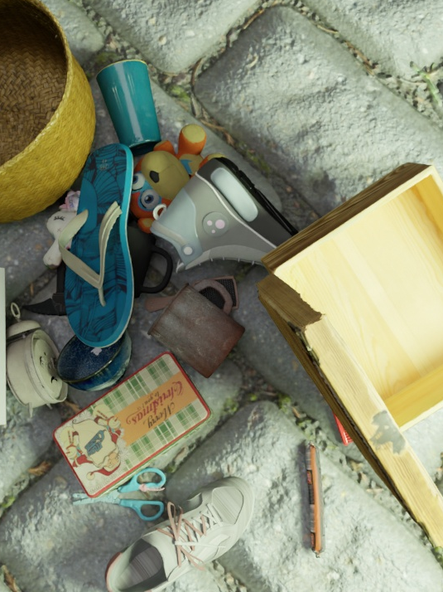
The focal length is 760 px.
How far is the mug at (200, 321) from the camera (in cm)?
104.4
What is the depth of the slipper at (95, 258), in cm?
101.9
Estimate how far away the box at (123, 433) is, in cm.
104.8
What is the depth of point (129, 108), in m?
1.08
